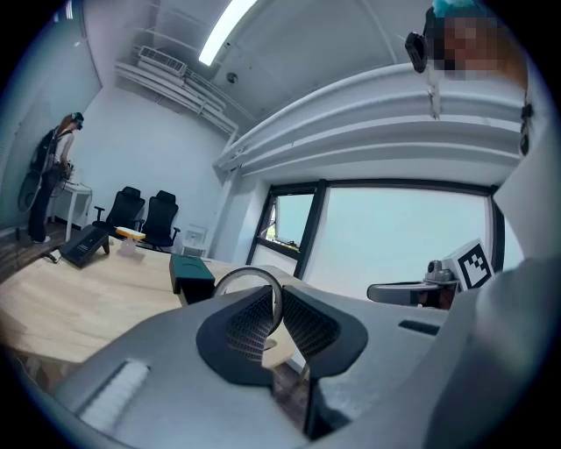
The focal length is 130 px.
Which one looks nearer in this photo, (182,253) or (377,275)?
(377,275)

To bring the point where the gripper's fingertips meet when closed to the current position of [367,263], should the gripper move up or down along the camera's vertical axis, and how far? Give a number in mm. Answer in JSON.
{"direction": "down", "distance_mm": 315}

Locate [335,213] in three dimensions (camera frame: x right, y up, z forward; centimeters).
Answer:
(59.9, 9.7, 137.5)

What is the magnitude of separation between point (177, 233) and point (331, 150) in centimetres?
283.1

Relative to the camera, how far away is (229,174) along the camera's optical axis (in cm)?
242.5

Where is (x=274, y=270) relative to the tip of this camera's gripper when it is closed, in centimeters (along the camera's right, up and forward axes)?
(-5.5, -37.7, 103.1)

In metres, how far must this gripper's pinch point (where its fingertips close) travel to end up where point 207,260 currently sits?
0.913

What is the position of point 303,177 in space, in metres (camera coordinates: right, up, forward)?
(0.295, 0.562, 1.593)

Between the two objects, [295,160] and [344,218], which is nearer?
[344,218]

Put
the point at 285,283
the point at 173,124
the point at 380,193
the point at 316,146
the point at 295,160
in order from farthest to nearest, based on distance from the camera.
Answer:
the point at 173,124 → the point at 295,160 → the point at 316,146 → the point at 380,193 → the point at 285,283

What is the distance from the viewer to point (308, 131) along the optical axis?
3.480ft

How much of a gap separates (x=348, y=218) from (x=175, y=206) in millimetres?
2702

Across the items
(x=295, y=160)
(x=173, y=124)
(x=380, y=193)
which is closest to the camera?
(x=380, y=193)

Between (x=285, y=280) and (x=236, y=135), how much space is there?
9.182 ft

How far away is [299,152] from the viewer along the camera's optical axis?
58.08 inches

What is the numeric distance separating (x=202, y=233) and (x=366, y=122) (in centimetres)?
297.0

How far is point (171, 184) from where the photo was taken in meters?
1.969

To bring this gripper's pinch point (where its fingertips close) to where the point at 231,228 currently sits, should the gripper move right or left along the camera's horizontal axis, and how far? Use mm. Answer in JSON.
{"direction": "left", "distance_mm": 824}

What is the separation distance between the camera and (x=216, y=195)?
8.668 feet

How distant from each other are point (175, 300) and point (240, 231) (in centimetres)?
160.6

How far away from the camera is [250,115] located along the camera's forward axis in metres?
2.239

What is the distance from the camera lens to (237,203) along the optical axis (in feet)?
7.541

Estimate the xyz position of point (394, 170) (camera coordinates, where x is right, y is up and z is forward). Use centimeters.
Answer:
(97.2, 44.0, 87.3)

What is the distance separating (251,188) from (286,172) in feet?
2.417

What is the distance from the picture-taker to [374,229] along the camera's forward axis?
41.93 inches

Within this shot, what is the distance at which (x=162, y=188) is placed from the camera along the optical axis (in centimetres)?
186.8
